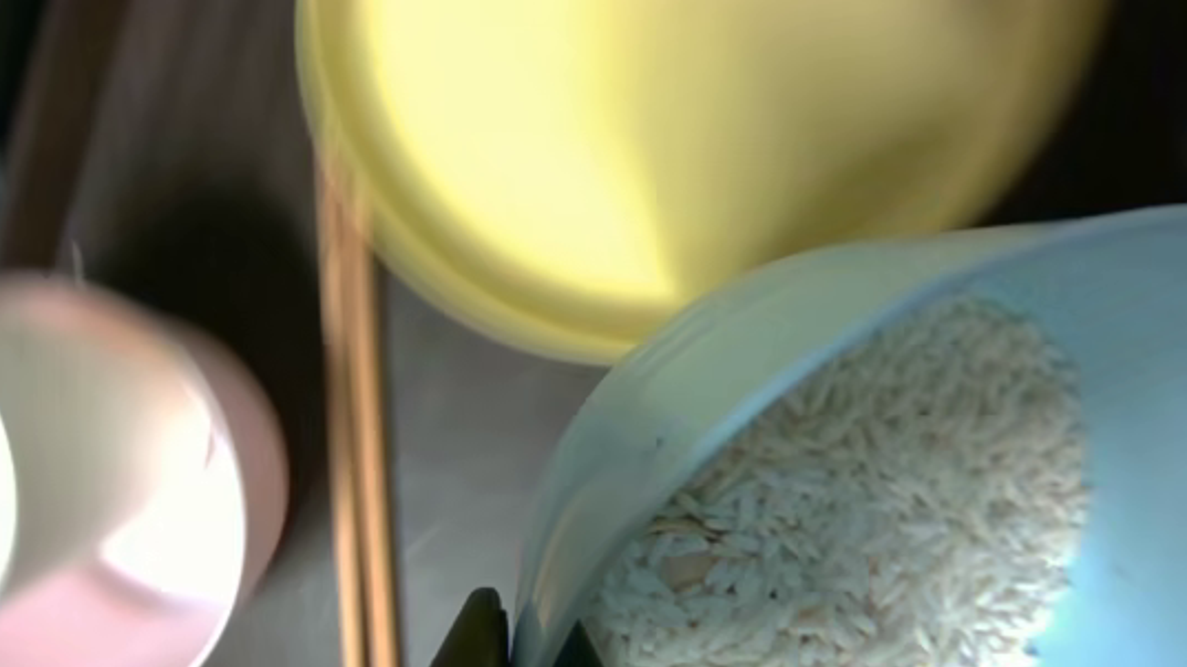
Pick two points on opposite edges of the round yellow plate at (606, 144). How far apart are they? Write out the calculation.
Physical span ≈ 17.4 cm
Edge pixels: (356, 176), (1011, 176)
Span in pixels = 1011 − 356 = 655 px
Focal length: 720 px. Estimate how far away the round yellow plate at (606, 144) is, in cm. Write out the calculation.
Depth = focal length × physical span ÷ span in pixels = 720 × 17.4 ÷ 655 = 19.1 cm
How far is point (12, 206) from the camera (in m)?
0.227
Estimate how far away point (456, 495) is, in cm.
21.9
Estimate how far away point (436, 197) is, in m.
0.207
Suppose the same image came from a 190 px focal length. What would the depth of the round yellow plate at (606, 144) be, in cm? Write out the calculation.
Depth = focal length × physical span ÷ span in pixels = 190 × 17.4 ÷ 655 = 5.0 cm
